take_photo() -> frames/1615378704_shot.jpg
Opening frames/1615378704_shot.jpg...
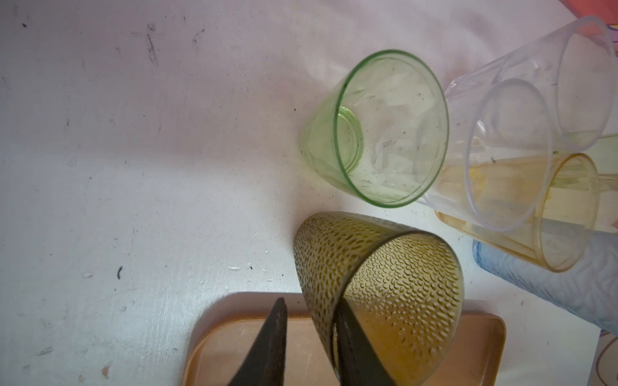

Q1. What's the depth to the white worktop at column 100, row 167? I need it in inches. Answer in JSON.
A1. {"value_in": 5.1}

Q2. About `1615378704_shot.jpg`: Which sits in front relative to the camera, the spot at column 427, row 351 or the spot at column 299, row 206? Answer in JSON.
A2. {"value": "spot at column 427, row 351"}

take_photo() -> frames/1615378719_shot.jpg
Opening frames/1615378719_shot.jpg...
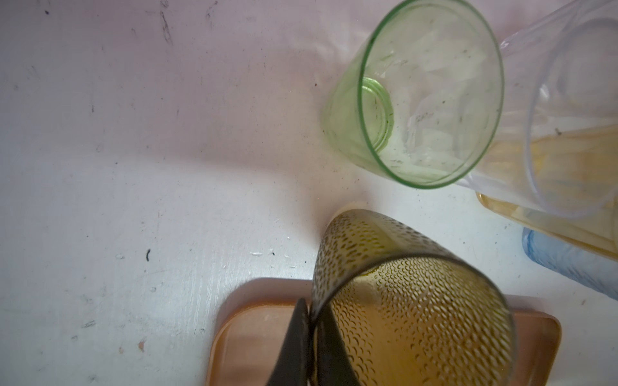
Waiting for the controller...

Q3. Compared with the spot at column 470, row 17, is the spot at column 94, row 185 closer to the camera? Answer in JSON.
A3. {"value": false}

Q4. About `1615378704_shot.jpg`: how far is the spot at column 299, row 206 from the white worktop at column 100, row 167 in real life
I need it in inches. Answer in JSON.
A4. {"value_in": 5.1}

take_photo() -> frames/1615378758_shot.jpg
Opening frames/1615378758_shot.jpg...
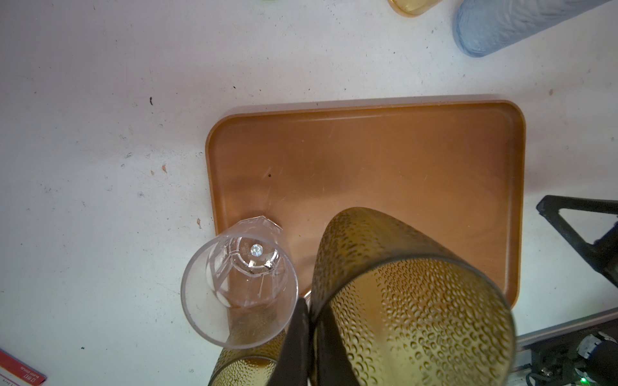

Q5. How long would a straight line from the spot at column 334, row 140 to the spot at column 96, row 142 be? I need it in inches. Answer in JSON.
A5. {"value_in": 9.5}

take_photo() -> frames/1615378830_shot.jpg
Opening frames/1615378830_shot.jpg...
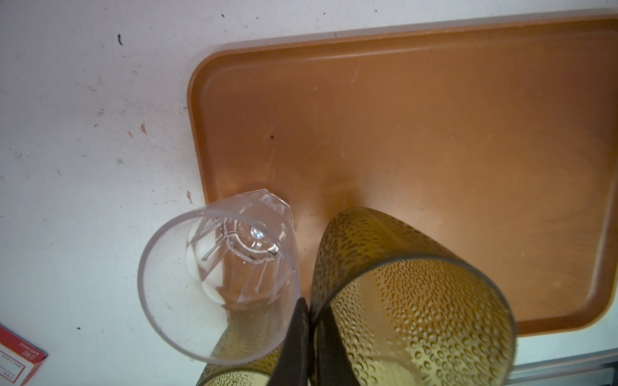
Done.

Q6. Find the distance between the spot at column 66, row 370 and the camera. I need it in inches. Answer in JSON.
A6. {"value_in": 8.9}

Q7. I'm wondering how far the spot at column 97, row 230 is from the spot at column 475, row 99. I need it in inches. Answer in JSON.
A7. {"value_in": 13.8}

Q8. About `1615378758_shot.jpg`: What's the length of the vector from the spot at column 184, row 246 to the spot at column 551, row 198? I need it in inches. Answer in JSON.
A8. {"value_in": 14.6}

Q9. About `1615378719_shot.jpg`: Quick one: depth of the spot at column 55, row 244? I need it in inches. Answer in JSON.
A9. {"value_in": 5.1}

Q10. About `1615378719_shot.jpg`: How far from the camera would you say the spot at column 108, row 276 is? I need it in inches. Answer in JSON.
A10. {"value_in": 5.5}

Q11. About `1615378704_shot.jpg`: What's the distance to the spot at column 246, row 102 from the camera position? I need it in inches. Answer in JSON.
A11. {"value_in": 6.1}

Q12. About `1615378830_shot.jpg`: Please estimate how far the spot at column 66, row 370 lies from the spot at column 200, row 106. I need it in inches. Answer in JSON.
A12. {"value_in": 11.6}

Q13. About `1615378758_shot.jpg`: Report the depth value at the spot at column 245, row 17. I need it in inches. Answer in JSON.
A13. {"value_in": 8.8}

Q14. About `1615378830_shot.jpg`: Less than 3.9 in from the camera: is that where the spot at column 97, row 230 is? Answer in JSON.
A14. {"value": false}

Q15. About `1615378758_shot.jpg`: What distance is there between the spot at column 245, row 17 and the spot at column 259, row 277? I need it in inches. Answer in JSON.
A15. {"value_in": 10.2}

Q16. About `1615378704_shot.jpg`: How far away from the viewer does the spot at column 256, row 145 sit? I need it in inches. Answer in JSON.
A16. {"value_in": 6.3}

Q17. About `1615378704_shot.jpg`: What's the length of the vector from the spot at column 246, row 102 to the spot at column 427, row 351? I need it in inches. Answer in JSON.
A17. {"value_in": 7.1}

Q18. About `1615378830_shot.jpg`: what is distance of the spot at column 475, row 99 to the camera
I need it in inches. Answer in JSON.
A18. {"value_in": 7.2}

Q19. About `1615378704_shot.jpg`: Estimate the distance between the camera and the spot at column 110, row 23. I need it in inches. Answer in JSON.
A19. {"value_in": 4.9}

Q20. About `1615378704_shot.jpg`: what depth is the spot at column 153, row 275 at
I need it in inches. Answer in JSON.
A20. {"value_in": 5.7}

